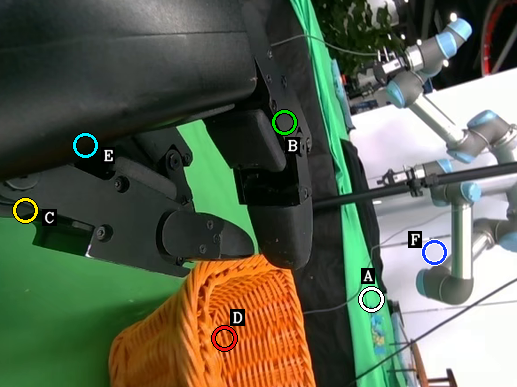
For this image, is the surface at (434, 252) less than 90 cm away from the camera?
No
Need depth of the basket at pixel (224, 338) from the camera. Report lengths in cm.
32.7
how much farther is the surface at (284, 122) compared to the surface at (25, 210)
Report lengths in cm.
4.2
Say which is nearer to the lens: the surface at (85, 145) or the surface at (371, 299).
surface at (85, 145)
